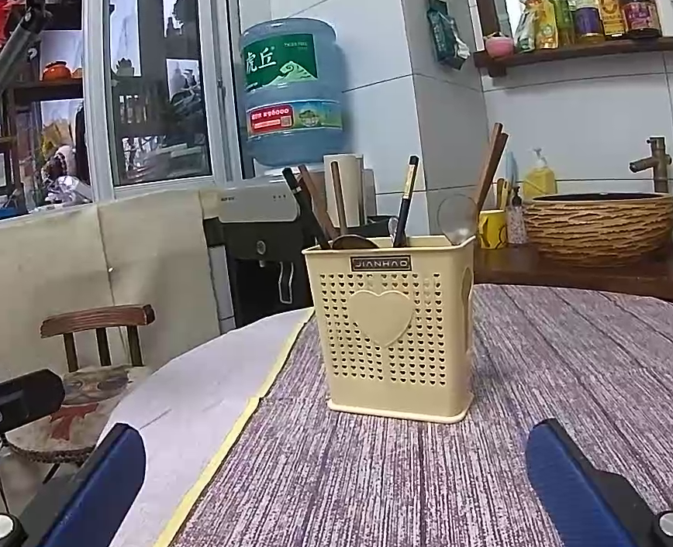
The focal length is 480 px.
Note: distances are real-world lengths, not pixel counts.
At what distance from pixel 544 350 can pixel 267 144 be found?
0.86 m

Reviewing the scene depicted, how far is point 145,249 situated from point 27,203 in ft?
1.14

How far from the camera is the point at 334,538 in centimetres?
25.9

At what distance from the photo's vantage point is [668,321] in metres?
0.53

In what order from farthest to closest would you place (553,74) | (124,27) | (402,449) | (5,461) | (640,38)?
(553,74), (124,27), (640,38), (5,461), (402,449)

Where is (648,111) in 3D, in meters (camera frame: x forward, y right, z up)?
(1.037, 0.842, 0.444)

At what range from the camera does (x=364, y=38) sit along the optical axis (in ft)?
3.79

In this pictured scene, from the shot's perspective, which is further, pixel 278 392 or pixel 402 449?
pixel 278 392

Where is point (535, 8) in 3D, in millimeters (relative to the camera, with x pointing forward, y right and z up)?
(1107, 556, 749)

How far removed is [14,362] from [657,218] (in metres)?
1.41

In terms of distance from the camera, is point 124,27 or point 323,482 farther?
point 124,27

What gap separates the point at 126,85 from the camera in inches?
44.10

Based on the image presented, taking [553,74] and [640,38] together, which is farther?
[553,74]

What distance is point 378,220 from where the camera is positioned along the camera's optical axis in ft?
3.75

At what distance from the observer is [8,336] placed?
860mm

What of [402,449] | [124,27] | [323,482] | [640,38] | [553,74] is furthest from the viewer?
[553,74]

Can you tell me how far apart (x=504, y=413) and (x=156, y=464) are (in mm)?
302

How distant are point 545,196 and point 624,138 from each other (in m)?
0.31

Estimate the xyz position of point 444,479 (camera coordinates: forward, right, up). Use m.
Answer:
(0.306, 0.076, -0.144)

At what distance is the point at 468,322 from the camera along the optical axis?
40.0 centimetres

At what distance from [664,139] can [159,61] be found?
1407 millimetres

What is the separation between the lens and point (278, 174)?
114.3cm

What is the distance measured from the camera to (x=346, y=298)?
0.40 m
